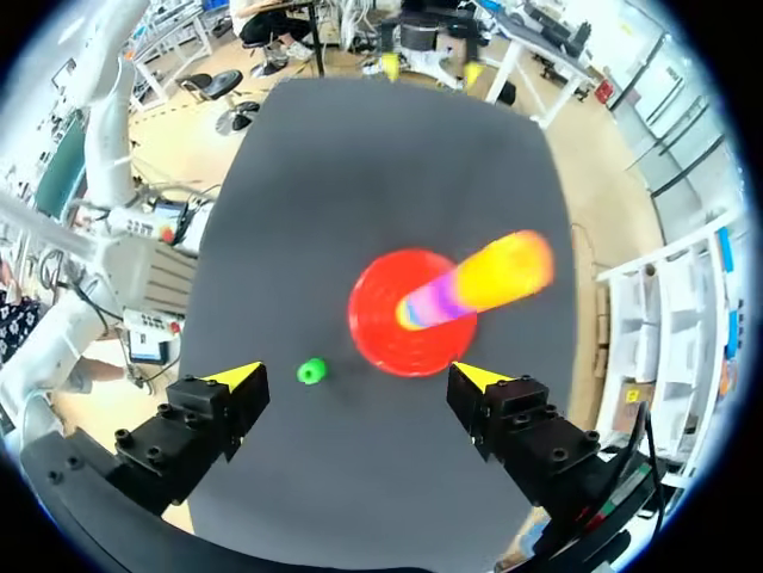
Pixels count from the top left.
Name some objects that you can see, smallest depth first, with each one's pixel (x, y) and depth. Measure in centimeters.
1. small green object: [310, 373]; 27.6 cm
2. red plate: [376, 331]; 31.2 cm

